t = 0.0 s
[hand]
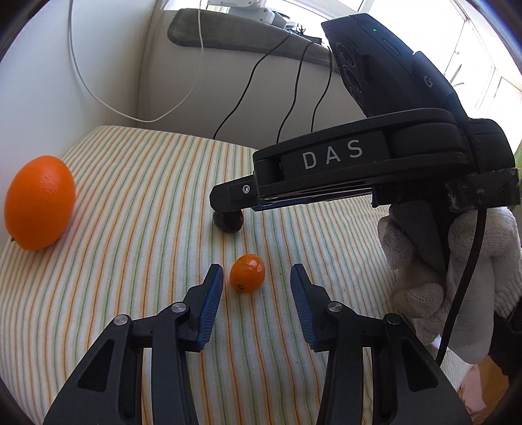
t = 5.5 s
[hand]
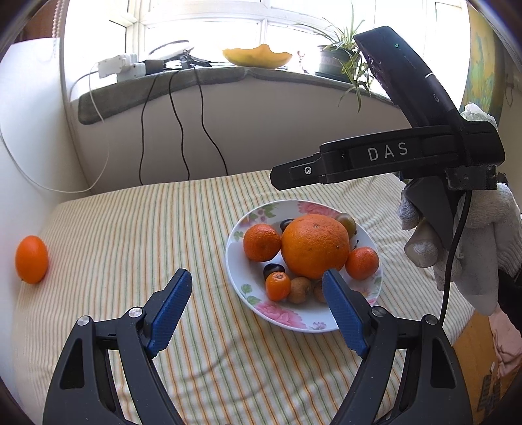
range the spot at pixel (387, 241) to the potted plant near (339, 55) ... 18.3 inches
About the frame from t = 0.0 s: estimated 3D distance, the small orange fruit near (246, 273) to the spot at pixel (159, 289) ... 2.3 inches
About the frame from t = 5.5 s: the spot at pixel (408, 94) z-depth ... 3.0 inches
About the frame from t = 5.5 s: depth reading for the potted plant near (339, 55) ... 14.3 inches
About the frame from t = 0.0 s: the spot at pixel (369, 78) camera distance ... 2.8 inches
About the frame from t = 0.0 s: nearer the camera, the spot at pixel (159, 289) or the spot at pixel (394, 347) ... the spot at pixel (394, 347)
